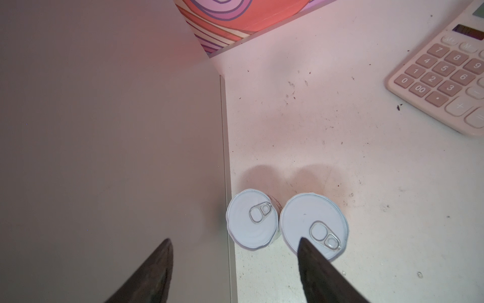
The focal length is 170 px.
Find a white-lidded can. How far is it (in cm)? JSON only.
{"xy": [252, 213], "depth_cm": 23.5}
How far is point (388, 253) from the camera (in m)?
0.214
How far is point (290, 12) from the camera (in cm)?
39.9
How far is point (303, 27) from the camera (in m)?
0.364
